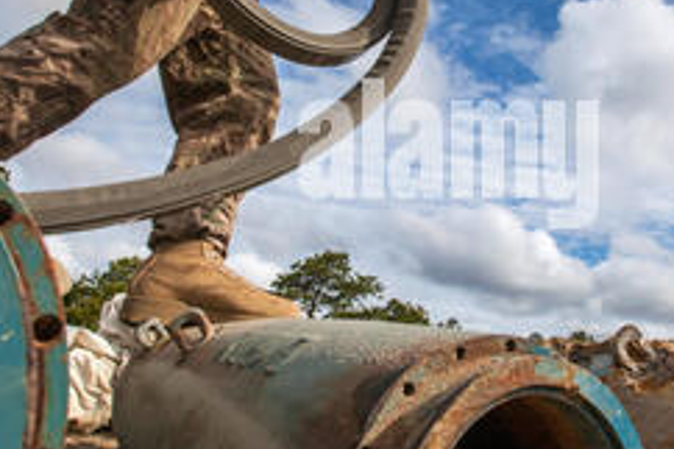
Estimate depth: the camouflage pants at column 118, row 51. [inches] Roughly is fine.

around 50 inches

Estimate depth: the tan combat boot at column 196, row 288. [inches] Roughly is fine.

around 54 inches

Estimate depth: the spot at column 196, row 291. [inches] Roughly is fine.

around 54 inches

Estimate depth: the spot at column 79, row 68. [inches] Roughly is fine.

around 47 inches

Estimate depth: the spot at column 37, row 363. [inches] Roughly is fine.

around 20 inches

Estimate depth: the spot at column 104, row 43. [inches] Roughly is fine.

around 49 inches

